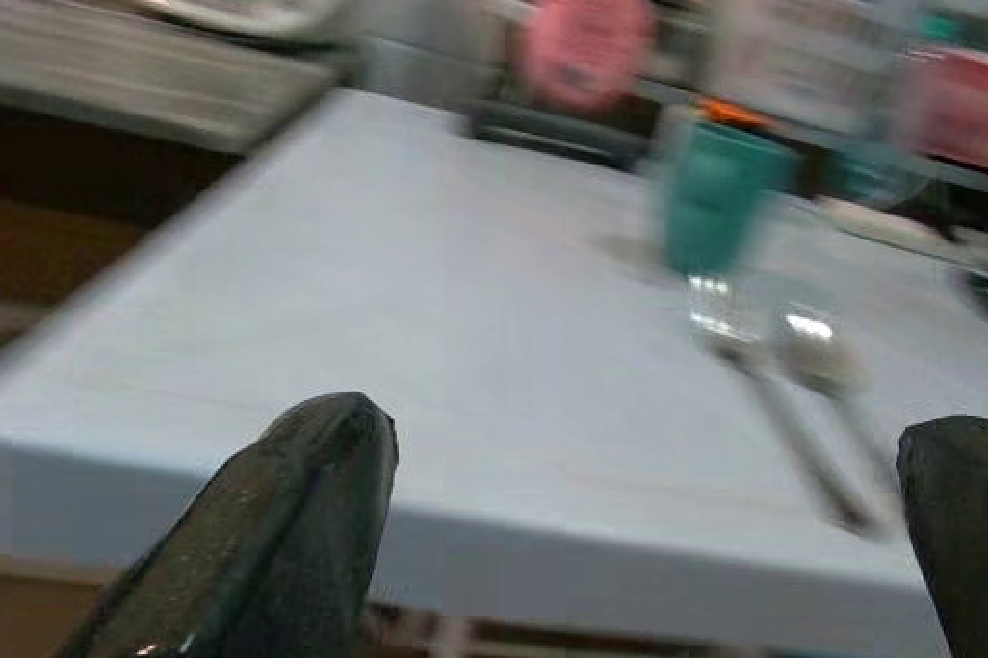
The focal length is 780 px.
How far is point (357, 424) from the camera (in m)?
0.088
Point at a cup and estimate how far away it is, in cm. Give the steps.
Position in the image: (727, 168)
Opposite edges: (669, 183), (756, 219)
Size in the image = √((756 − 669)² + (219 − 183)²) = 94 px
Actual size ≈ 6.0 cm
Depth = focal length × actual size ÷ size in the image = 780 × 6.0 ÷ 94 = 49.8 cm
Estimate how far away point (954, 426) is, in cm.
9.5
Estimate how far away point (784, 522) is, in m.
0.286
